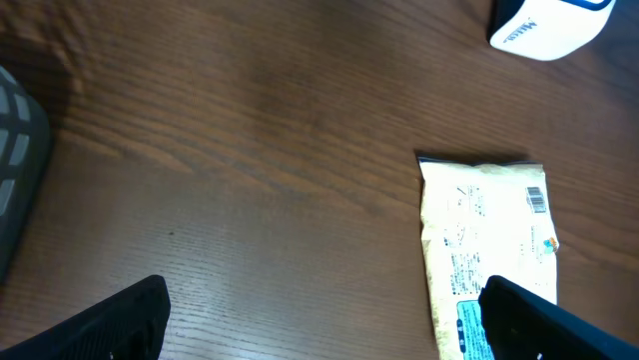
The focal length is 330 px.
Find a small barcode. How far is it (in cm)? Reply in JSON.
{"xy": [535, 195], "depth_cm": 29.8}
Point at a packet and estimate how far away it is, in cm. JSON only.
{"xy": [489, 236], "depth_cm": 29.9}
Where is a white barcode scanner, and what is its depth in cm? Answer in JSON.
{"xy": [544, 28], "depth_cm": 30.3}
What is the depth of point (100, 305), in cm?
7.3
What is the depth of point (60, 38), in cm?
26.2
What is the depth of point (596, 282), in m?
0.370
